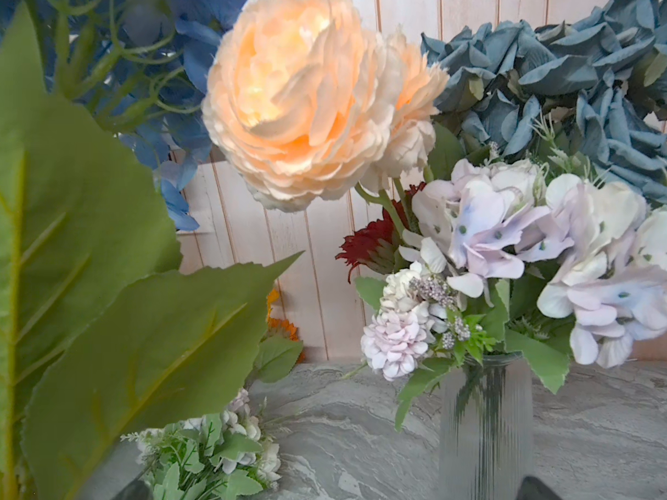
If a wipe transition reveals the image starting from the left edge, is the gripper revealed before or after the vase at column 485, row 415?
before

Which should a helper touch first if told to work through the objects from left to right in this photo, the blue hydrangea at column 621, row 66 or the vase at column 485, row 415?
the vase

